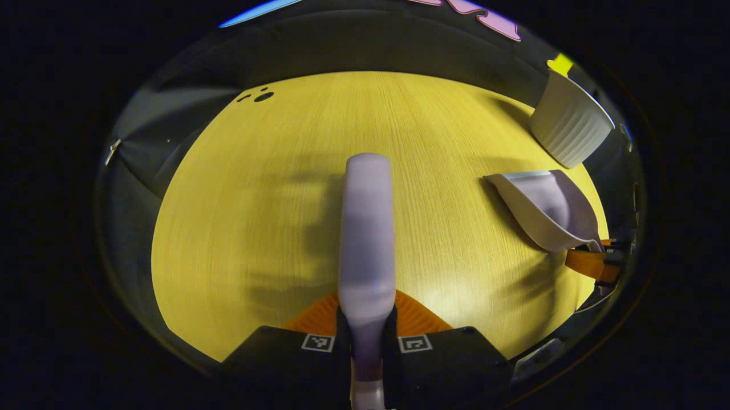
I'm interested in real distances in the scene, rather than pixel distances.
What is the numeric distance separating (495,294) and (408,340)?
149 mm

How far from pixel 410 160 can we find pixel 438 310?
0.635ft

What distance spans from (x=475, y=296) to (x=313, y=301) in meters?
0.160

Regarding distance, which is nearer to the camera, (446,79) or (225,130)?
(225,130)

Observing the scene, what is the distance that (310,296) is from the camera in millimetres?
145

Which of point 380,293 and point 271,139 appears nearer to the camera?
point 380,293

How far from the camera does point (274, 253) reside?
0.534 ft

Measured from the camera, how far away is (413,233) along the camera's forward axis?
17.3cm

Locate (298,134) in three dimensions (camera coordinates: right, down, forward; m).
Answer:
(-0.098, -0.125, 0.239)

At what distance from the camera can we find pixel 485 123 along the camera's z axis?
10.26 inches

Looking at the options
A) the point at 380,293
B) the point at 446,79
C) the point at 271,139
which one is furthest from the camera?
the point at 446,79

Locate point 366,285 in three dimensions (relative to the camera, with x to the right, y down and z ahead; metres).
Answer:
(0.001, 0.052, 0.099)

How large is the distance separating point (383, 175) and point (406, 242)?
8.0cm

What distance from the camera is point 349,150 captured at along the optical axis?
221 mm

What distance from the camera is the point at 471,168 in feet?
0.687

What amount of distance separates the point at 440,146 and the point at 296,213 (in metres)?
0.210

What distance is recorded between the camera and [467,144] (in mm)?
230

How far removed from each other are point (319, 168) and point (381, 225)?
13.2cm

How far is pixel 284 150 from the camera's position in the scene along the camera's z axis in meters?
0.225

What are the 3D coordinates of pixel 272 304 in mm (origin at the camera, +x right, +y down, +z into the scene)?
(-90, 107, 138)

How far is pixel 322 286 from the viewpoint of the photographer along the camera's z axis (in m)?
0.150

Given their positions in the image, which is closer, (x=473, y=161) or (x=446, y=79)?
(x=473, y=161)

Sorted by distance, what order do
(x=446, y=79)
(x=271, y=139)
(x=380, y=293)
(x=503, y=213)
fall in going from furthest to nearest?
(x=446, y=79) > (x=271, y=139) > (x=503, y=213) > (x=380, y=293)
